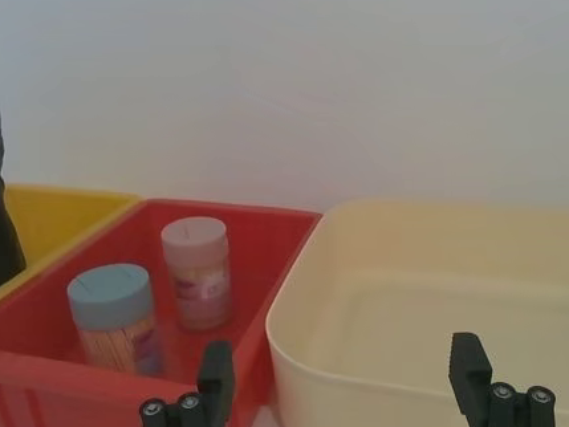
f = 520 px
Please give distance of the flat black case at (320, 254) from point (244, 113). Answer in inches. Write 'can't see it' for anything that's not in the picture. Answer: can't see it
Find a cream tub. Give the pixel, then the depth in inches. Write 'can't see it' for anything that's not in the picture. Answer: (516, 301), 17.1in
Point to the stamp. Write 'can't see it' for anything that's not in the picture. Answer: can't see it
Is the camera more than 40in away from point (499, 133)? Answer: No
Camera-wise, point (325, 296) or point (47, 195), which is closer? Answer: Between point (325, 296) and point (47, 195), the one closer to the camera is point (325, 296).
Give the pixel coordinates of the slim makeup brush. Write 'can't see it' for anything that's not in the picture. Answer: can't see it
